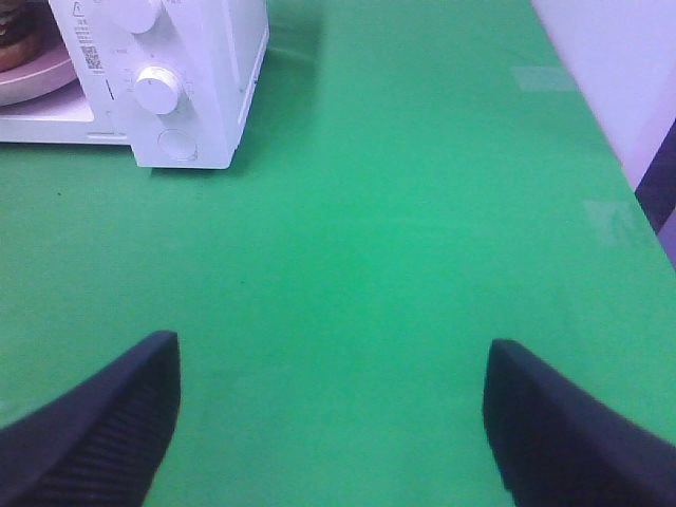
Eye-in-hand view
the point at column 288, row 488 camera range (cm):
32.3
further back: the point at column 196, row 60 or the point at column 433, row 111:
point at column 433, row 111
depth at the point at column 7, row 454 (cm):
6.7
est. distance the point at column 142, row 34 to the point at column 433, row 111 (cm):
31.4
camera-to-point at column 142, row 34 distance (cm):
41.9
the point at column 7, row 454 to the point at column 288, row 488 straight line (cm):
28.7
